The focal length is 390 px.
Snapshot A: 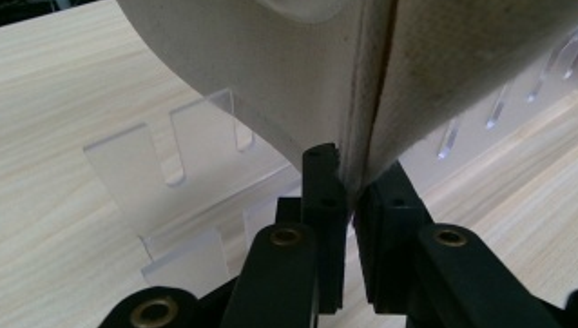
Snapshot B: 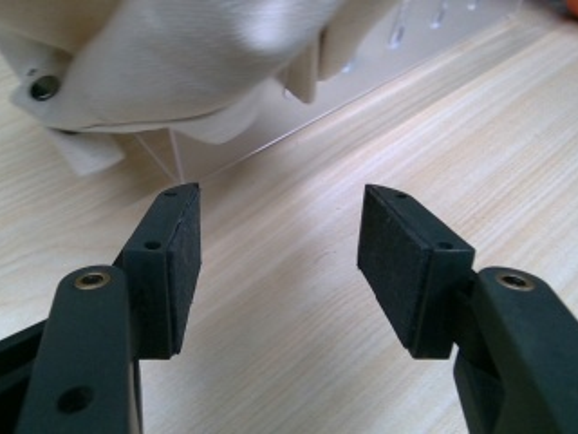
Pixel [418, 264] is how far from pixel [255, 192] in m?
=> 0.124 m
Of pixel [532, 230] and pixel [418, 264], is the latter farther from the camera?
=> no
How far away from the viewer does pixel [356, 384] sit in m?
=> 0.146 m
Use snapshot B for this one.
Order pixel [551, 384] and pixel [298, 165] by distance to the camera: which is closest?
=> pixel [551, 384]
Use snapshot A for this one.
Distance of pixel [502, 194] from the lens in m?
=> 0.213 m
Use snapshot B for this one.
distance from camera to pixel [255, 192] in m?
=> 0.197 m
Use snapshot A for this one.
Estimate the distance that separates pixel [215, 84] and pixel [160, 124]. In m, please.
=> 0.095 m
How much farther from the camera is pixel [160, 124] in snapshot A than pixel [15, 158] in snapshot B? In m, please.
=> 0.068 m
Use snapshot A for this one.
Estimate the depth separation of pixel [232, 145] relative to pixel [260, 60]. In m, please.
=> 0.041 m
